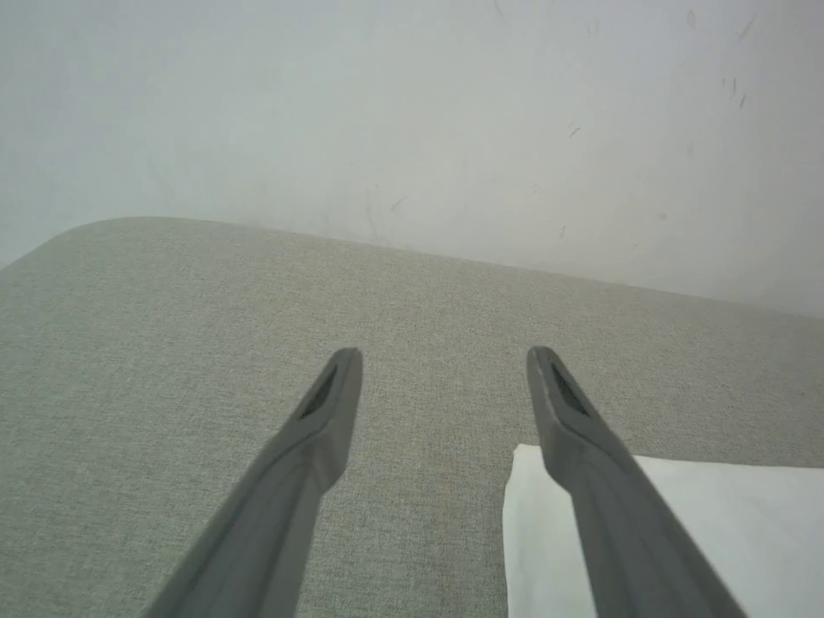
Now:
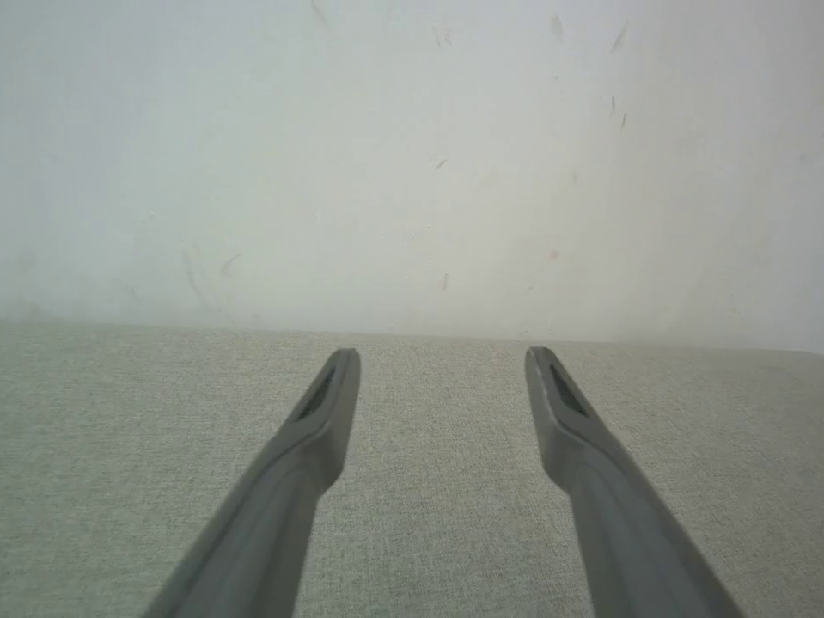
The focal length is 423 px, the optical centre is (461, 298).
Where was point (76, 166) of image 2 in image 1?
[304, 119]
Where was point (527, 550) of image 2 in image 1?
[628, 398]
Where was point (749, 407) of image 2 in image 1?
[819, 358]
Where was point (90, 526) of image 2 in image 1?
[367, 341]
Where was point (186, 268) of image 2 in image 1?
[367, 203]
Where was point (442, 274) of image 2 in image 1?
[560, 226]
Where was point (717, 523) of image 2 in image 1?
[769, 416]
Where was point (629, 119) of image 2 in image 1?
[747, 101]
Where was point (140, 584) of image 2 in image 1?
[403, 370]
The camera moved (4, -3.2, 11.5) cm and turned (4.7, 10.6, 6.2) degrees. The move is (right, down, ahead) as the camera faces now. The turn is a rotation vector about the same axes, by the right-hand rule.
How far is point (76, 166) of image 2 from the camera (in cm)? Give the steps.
Match in image 1: (304, 119)
Lens distortion: too large to triangulate
Depth ≈ 35.6 cm
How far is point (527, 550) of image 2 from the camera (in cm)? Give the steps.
Match in image 1: (628, 398)
Lens distortion: small
Without the rotation = (628, 398) rotated by (-4.7, -10.6, -6.2) degrees = (556, 415)
Disparity in y = 415 − 550 = -135 px
Pixels from centre = 415 − 298 = 117 px
Depth = (focal length × move down − pixels from centre × move ahead) ÷ disparity = (423 × (-3.2) − 117 × 11.5) ÷ (-135) = (-1353.6 − 1345.5) ÷ (-135) = -2699.1 ÷ (-135) = 20.0 cm
